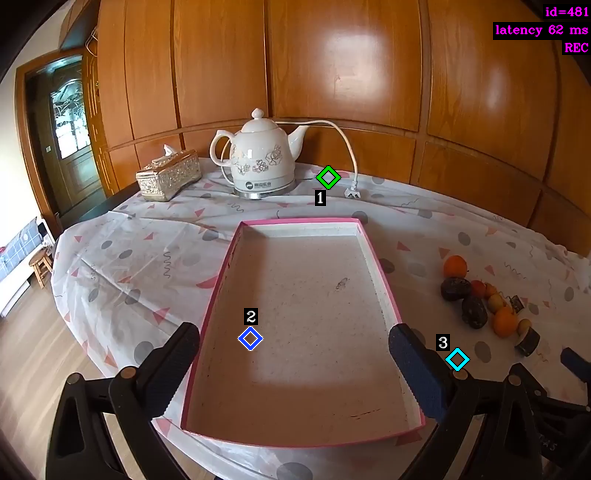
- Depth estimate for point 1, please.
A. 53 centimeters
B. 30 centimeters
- A
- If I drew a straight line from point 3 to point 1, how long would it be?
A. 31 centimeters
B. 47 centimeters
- B
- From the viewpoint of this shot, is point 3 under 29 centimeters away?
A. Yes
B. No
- A
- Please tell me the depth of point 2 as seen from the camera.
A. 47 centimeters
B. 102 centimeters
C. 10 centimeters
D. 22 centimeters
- D
